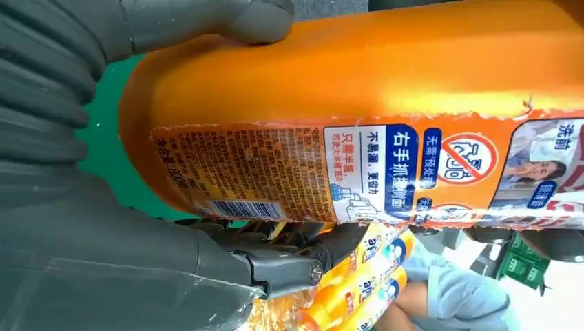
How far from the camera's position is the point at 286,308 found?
434 mm

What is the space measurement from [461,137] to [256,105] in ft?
0.204

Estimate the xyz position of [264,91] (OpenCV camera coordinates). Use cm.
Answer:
(-0.9, -2.5, 9.6)

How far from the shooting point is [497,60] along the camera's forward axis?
0.078 meters

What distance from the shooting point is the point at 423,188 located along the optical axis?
3.79 inches

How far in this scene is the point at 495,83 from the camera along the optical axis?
3.10 inches

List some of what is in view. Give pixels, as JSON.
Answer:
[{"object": "person", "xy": [462, 297]}, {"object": "orange detergent bottle", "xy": [359, 76]}]

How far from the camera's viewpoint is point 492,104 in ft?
0.259

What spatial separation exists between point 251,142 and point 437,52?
6.1 centimetres

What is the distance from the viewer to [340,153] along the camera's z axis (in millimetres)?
95

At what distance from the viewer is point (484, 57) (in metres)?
0.079

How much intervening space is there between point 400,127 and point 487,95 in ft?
0.077

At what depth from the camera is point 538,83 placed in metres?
0.077

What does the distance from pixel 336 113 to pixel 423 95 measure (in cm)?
2.5

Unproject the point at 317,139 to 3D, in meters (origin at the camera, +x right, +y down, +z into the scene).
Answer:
(0.008, -0.009, 0.094)
